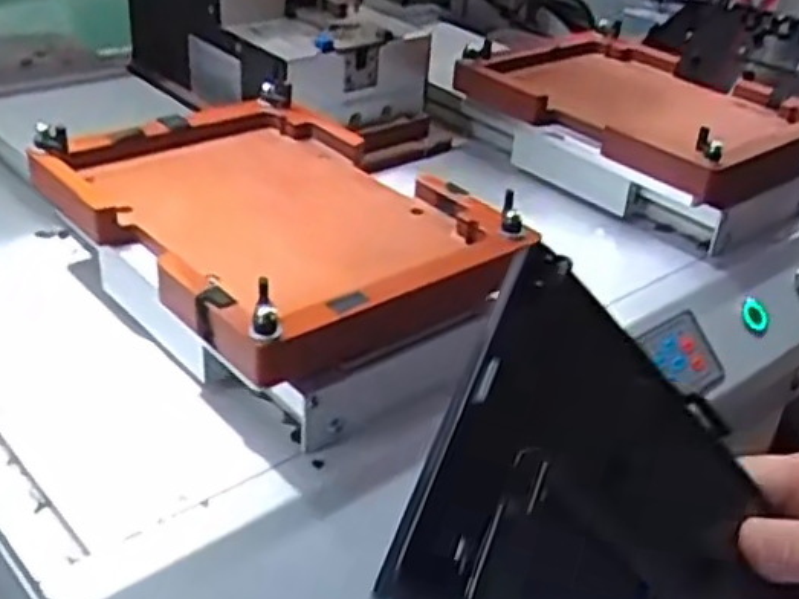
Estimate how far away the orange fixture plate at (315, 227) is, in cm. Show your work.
Opposite edges: (52, 127), (415, 340)
Actual size ≈ 21.1 cm
Apparent size = √((415 − 52)² + (340 − 127)²) = 421 px
Focal length ≈ 940 px
Depth = focal length × actual size ÷ apparent size = 940 × 21.1 ÷ 421 = 47.1 cm
